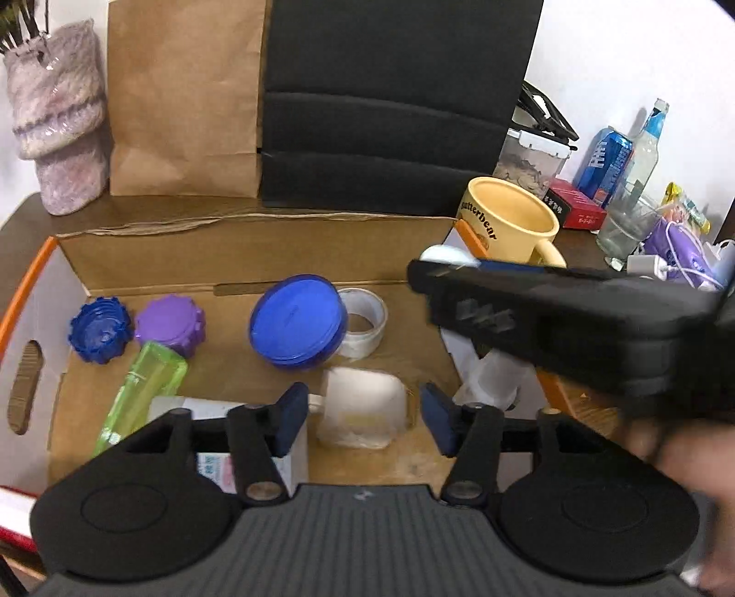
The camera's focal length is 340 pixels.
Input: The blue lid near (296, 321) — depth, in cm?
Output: About 21.7 centimeters
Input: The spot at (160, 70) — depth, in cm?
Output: About 25.2 centimeters
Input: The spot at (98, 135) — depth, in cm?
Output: About 28.7 centimeters
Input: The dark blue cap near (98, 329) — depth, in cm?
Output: About 19.1 centimeters
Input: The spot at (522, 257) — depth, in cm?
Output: About 27.5 centimeters
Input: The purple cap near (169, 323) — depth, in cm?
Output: About 20.7 centimeters
